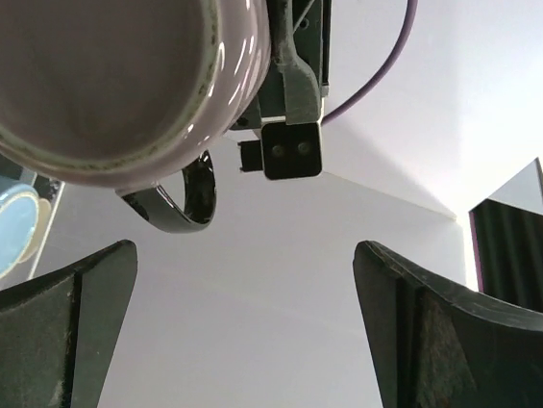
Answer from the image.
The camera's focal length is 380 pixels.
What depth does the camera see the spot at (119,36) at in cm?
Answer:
around 8.7 cm
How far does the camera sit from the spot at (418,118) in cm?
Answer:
around 81.2 cm
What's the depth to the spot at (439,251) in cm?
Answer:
around 98.4 cm
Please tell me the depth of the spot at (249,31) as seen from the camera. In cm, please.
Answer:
around 8.8 cm
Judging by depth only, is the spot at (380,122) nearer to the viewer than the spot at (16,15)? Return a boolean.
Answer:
false
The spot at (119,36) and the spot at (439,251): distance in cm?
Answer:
around 102.6 cm
